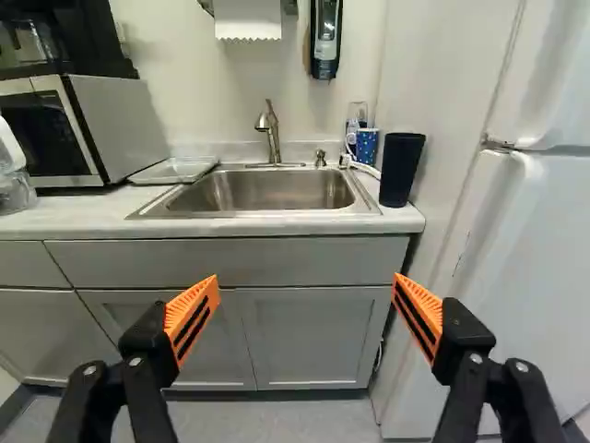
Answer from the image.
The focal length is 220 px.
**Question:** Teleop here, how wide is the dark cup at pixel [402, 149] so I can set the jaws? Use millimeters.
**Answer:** 74

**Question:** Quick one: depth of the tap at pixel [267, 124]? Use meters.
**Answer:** 0.675

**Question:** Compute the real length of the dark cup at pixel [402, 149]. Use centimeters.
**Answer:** 17.0

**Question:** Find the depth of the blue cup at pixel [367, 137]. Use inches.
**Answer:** 31.6

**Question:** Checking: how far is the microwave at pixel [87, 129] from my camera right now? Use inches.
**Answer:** 23.0

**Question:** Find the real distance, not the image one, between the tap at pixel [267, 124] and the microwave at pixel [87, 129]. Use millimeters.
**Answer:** 493

